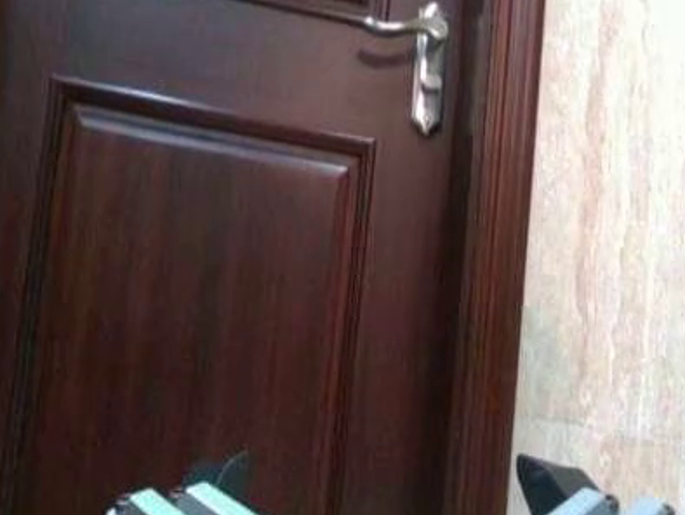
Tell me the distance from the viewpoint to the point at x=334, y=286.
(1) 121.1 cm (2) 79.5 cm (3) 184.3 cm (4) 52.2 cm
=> (2)
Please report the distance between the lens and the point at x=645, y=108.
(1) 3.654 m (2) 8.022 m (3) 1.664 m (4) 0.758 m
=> (4)
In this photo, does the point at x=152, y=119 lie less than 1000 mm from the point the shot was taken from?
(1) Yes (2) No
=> (1)
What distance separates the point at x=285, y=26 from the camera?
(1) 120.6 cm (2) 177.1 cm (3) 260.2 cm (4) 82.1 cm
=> (4)
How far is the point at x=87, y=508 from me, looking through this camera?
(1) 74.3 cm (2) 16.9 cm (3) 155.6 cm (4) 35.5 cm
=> (1)
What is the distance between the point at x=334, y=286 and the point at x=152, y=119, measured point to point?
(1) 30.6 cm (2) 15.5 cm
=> (1)
